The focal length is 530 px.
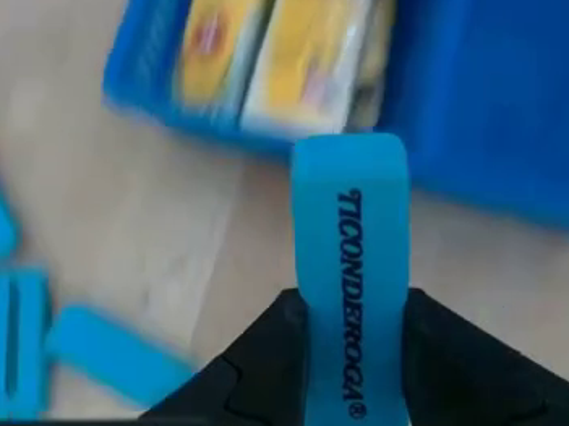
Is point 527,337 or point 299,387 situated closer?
point 299,387

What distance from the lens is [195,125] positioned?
186 millimetres

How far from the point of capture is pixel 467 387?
0.07m

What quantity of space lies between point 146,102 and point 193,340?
3.62 inches

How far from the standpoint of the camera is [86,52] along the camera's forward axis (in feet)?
0.76

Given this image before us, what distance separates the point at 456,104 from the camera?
9.32 inches

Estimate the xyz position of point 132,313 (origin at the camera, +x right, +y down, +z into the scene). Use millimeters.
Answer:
(-59, 39, 206)

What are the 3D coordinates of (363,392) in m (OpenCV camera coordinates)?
(0.015, 0.034, 0.098)

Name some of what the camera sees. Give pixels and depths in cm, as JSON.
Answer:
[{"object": "light-blue eraser", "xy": [347, 284], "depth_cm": 9.2}]

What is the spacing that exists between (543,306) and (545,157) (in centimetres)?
6.7

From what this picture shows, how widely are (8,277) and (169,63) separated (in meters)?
0.10

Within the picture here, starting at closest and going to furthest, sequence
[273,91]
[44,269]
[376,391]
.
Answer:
[376,391] < [273,91] < [44,269]

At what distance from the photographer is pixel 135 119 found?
8.86 inches

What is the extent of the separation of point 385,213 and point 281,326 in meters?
0.03

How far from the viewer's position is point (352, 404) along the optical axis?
0.327 feet

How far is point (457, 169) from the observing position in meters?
0.17

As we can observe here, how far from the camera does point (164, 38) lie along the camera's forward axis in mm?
200

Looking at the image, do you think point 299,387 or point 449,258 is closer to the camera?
point 299,387
